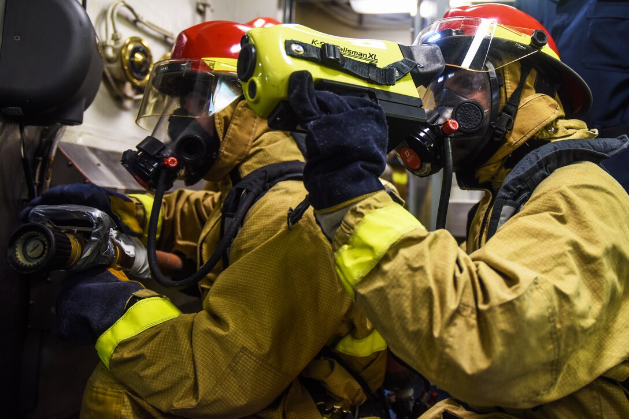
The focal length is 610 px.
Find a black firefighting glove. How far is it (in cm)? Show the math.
Location: (338, 142)
Endpoints: (308, 72), (356, 199)
Span in pixels = sqrt((356 - 308)^2 + (199 - 72)^2) = 136 px
Real span: about 16.2 cm
Distance from the camera = focal length * real span / span in pixels = 610 * 16.2 / 136 = 72.7 cm
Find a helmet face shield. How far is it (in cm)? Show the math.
Location: (478, 42)
Endpoints: (417, 36), (555, 54)
Span in pixels = sqrt((555 - 417)^2 + (54 - 36)^2) = 139 px
Real span: about 21.1 cm
Distance from the camera = focal length * real span / span in pixels = 610 * 21.1 / 139 = 92.6 cm
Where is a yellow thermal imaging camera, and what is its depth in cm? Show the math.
Location: (336, 73)
Endpoints: (237, 63), (437, 75)
Span in pixels = sqrt((437 - 237)^2 + (75 - 63)^2) = 200 px
Real span: about 26.1 cm
Distance from the camera = focal length * real span / span in pixels = 610 * 26.1 / 200 = 79.6 cm
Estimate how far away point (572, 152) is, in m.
0.84
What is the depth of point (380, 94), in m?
0.80
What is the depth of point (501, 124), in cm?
91.8
